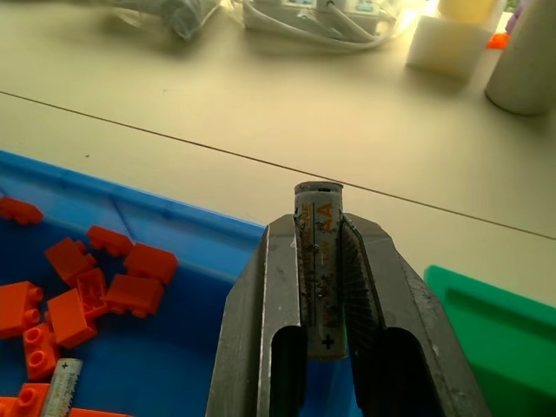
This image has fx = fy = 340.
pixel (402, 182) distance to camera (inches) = 11.9
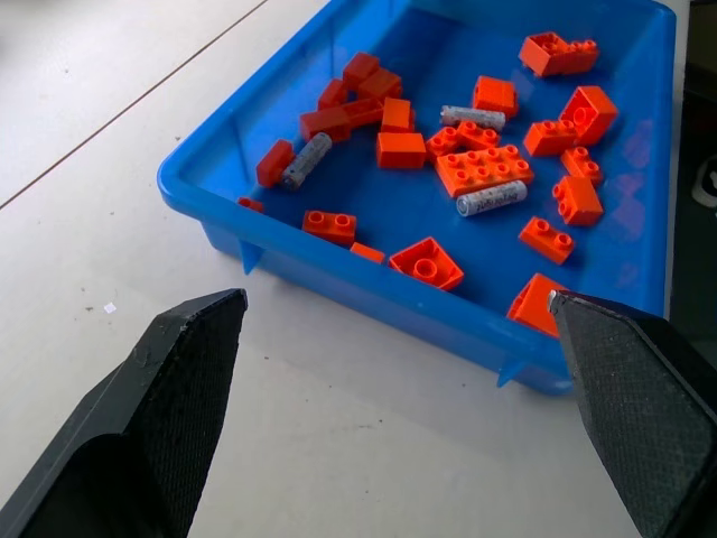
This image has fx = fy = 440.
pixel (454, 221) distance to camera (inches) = 10.6
